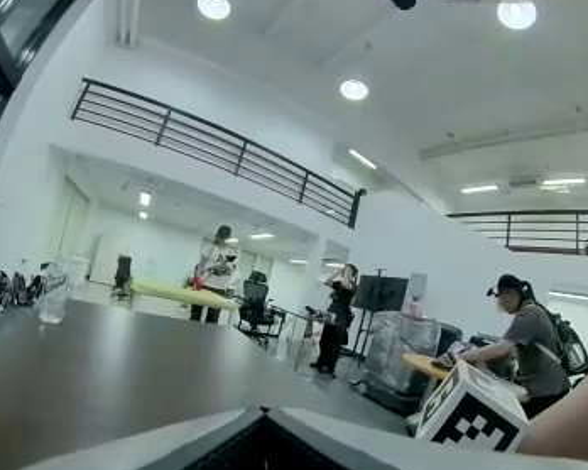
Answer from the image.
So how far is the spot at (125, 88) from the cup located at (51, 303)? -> 15.7 ft
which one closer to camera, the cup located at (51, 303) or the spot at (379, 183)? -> the cup located at (51, 303)
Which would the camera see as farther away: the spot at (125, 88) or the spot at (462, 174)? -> the spot at (462, 174)
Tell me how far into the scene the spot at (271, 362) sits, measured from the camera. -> 2.3 ft
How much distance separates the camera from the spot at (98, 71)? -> 11.3 ft
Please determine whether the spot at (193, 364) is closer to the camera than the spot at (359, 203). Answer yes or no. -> yes
